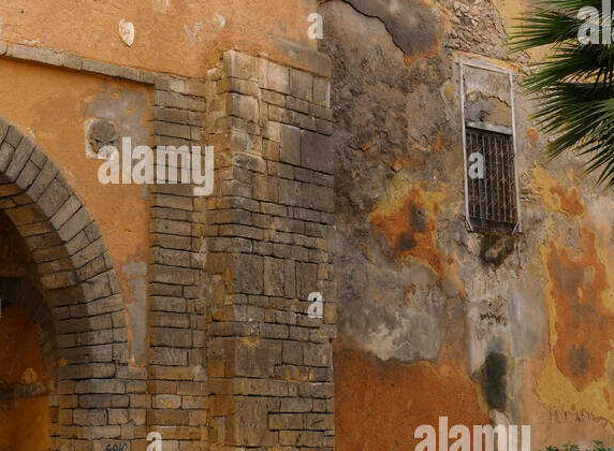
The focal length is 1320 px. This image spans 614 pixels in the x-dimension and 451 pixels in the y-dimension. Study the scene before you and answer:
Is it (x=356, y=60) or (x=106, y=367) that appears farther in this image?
(x=356, y=60)

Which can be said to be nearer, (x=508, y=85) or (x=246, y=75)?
(x=246, y=75)

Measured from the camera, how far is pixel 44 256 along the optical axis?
9487 millimetres

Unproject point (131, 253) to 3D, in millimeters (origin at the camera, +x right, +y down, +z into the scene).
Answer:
(-1298, 212, 9737)

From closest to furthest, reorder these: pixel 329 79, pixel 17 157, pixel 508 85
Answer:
pixel 17 157
pixel 329 79
pixel 508 85

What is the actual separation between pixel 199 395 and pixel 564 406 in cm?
570

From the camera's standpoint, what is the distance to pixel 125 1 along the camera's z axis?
9891 millimetres

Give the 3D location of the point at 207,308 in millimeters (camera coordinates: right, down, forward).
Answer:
(-752, 631, 10015)

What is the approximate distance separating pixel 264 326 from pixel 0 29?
2.99 meters

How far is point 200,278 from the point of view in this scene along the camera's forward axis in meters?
10.0

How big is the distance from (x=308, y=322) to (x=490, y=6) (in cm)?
541

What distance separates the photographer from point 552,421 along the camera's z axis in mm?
14183

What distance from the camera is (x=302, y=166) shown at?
1066 cm

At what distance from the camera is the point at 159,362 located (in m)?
9.67

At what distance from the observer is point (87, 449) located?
367 inches

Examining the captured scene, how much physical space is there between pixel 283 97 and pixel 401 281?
9.50 ft

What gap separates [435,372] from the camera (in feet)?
42.5

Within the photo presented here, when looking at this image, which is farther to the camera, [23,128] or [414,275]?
[414,275]

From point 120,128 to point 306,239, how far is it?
1.79m

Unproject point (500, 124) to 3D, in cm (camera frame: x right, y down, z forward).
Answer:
(203, -107, 1432)

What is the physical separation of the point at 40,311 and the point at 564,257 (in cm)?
650

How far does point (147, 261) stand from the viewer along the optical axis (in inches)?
387

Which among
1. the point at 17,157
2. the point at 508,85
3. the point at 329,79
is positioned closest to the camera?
the point at 17,157
